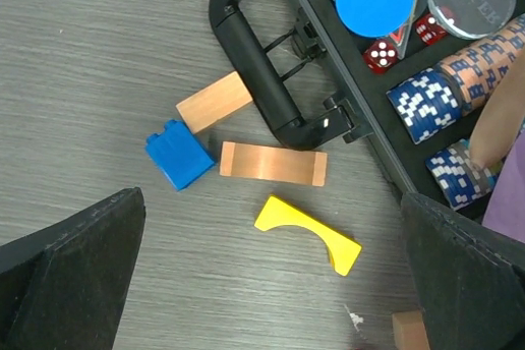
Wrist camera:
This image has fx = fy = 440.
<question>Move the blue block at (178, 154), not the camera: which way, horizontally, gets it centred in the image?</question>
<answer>Right</answer>
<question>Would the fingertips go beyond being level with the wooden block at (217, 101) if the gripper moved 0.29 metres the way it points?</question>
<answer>Yep</answer>
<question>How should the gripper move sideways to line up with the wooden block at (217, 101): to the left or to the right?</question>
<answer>Left</answer>
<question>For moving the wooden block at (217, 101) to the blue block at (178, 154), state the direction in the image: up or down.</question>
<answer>Down</answer>
